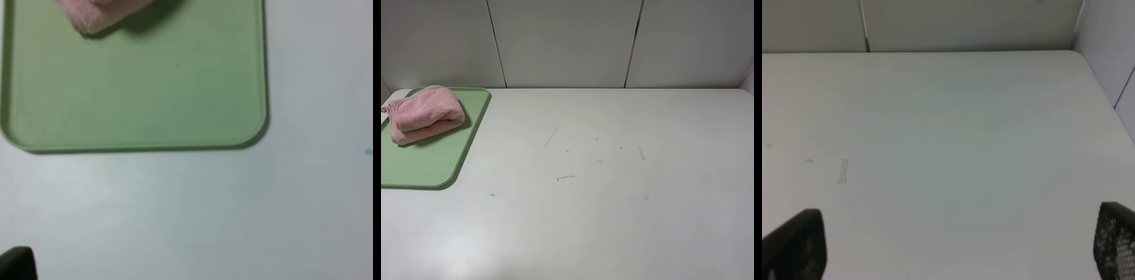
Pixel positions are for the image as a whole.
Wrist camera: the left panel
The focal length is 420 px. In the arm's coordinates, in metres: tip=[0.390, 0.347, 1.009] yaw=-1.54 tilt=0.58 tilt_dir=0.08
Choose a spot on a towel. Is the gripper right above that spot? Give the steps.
Towel: pixel (99, 12)
Going straight down, the gripper lands at: (201, 252)
Offset right in the image ≈ -0.097 m
Offset up in the image ≈ 0.231 m
Image right, in the arm's axes = (cos(yaw), sin(yaw)) = (cos(-1.54), sin(-1.54)) = (0.031, -1.000)
Image up, in the arm's axes = (-sin(yaw), cos(yaw)) = (1.000, 0.031)
Move = offset right · image right + offset up · image up = -0.097 · (0.031, -1.000) + 0.231 · (1.000, 0.031) = (0.228, 0.104) m
Target = tip + move = (0.390, 0.347) + (0.228, 0.104) = (0.618, 0.451) m
Distance to move = √(0.228² + 0.104²) = 0.251 m
Lined up (within 0.02 m)? 0.251 ≥ 0.02, so no
